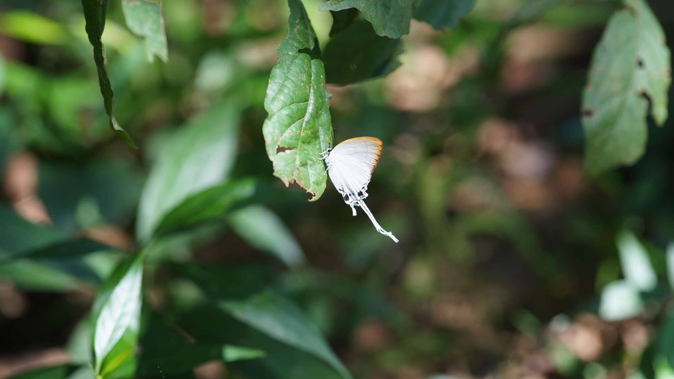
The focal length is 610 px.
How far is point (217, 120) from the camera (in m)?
0.381
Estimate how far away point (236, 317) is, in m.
0.278
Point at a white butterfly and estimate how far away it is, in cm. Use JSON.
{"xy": [354, 172], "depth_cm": 20.9}
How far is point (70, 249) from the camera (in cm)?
27.2
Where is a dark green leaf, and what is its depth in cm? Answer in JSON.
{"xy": [264, 342], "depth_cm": 28.3}
